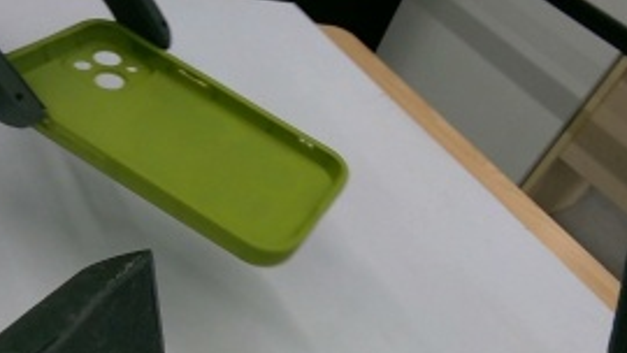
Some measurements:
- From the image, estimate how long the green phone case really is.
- About 0.153 metres.
